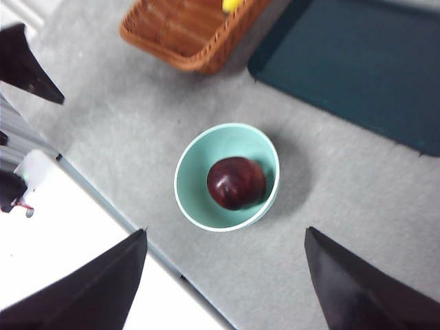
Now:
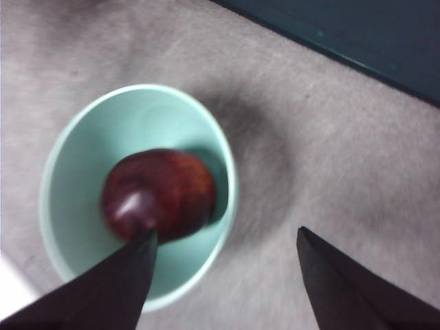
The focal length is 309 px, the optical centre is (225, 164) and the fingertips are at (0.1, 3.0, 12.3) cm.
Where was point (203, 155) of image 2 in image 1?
[258, 163]
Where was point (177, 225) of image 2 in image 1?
[247, 192]
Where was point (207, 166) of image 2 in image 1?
[261, 169]
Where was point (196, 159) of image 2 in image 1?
[256, 163]
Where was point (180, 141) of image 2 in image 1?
[245, 156]
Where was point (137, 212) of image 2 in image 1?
[228, 184]
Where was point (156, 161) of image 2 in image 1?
[237, 161]
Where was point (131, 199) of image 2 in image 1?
[225, 177]
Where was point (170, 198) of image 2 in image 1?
[244, 178]
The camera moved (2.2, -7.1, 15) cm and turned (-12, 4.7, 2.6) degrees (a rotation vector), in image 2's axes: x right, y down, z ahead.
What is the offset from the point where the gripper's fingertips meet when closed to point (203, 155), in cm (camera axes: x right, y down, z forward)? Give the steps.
Same point in image 1: (258, 163)
Lens distortion: small
With the camera's turn undone = (258, 163) rotated by (12, -4.7, -2.6) degrees = (231, 96)
Disparity in y = 96 − 155 = -59 px
Pixels from centre = 96 − 164 = -68 px
Depth = (focal length × move down − pixels from centre × move ahead) / disparity = (309 × (-7.1) − (-68) × 15) / (-59) = (-2193.9 − (-1020)) / (-59) = -1173.9 / (-59) = 19.9 cm
Right of the camera = (x − centre x) × depth / focal length = (203 − 225) × 19.9 / 309 = -1.4 cm
Down from the camera = (y − centre y) × depth / focal length = (155 − 164) × 19.9 / 309 = -0.6 cm
From the fingertips = (right, down, depth) − fingertips = (-1.4, -0.6, 19.9) − (0.1, 3.0, 12.3) = (-1.5, -3.6, 7.6) cm
Would the fingertips close on that exact spot? no
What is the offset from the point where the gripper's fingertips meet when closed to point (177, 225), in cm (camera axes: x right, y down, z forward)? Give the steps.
Same point in image 1: (247, 192)
Lens distortion: small
With the camera's turn undone = (247, 192) rotated by (12, -4.7, -2.6) degrees = (221, 127)
Disparity in y = 127 − 225 = -98 px
Pixels from centre = 127 − 164 = -37 px
Depth = (focal length × move down − pixels from centre × move ahead) / disparity = (309 × (-7.1) − (-37) × 15) / (-98) = (-2193.9 − (-555)) / (-98) = -1638.9 / (-98) = 16.7 cm
Right of the camera = (x − centre x) × depth / focal length = (177 − 225) × 16.7 / 309 = -2.6 cm
Down from the camera = (y − centre y) × depth / focal length = (225 − 164) × 16.7 / 309 = 3.3 cm
From the fingertips = (right, down, depth) − fingertips = (-2.6, 3.3, 16.7) − (0.1, 3.0, 12.3) = (-2.7, 0.3, 4.4) cm
Would the fingertips close on that exact spot? no
